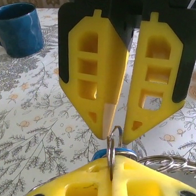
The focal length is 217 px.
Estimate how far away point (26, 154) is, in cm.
27.1
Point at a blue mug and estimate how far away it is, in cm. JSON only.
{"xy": [15, 28], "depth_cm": 39.9}
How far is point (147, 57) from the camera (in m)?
0.10
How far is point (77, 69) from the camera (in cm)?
10.9
